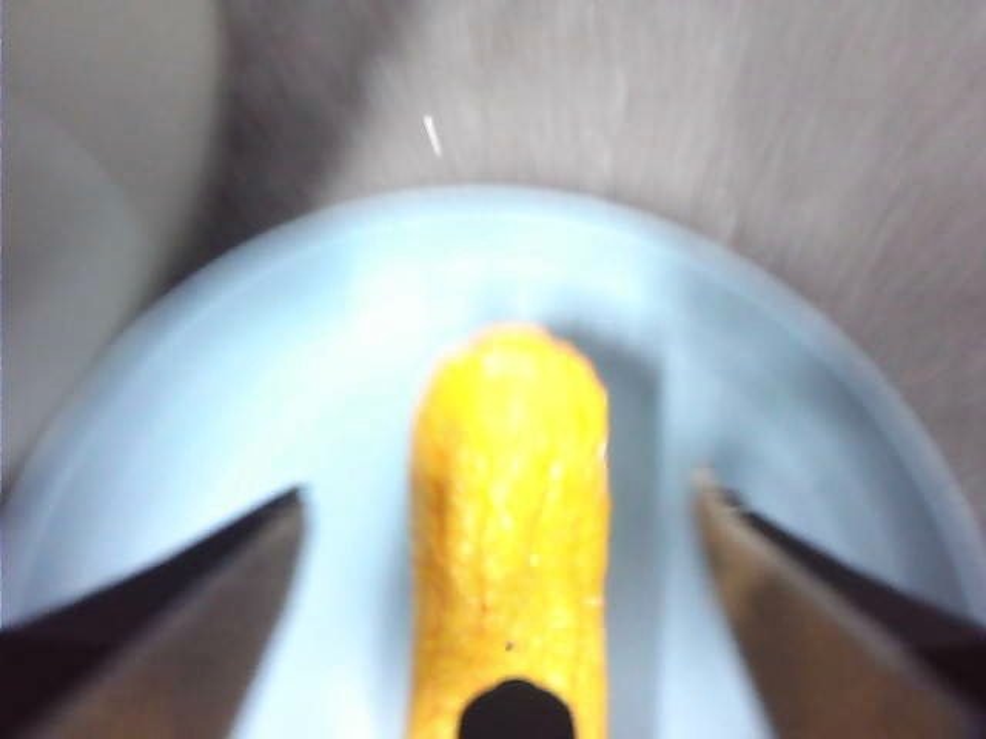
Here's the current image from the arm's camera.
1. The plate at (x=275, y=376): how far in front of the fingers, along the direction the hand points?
39 mm
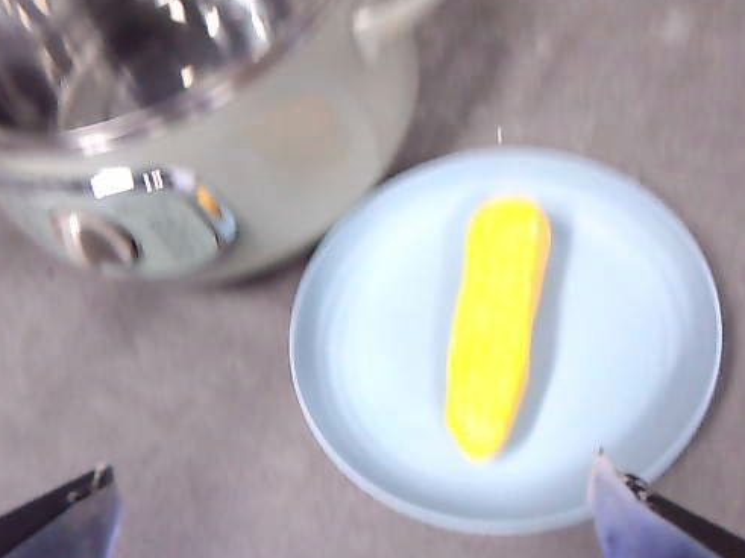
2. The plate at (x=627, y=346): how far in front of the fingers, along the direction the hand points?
192 mm
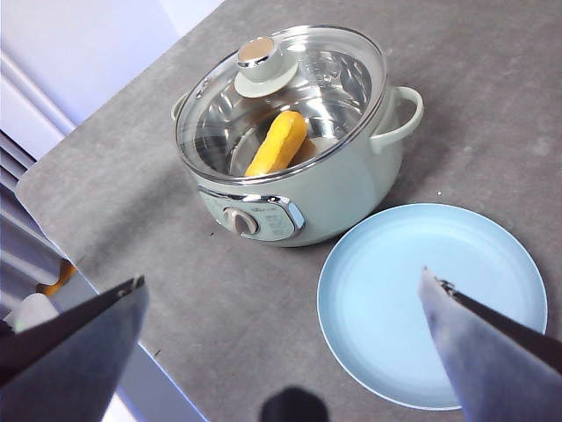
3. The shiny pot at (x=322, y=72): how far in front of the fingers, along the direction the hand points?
383 mm
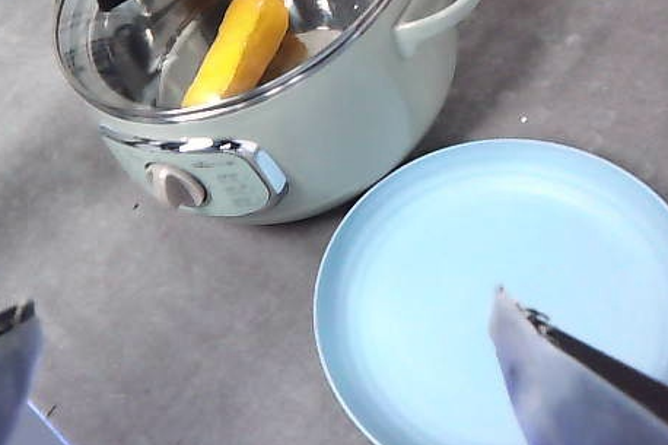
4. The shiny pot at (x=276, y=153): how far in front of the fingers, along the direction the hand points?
231 mm
